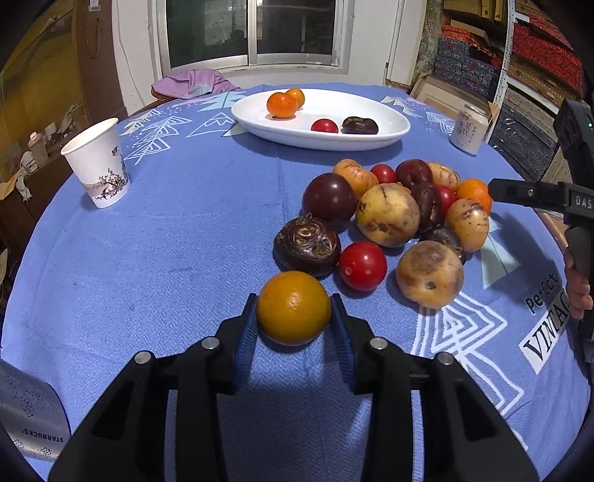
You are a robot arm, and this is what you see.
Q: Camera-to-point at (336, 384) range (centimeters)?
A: 10.1
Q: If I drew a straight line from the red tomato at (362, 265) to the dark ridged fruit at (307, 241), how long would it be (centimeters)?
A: 3.6
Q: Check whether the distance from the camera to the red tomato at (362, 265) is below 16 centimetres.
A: yes
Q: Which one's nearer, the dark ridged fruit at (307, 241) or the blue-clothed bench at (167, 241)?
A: dark ridged fruit
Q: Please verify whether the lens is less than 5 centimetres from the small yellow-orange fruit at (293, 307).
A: no
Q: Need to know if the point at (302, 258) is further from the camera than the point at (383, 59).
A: no
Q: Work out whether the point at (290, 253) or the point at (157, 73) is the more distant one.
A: point at (157, 73)
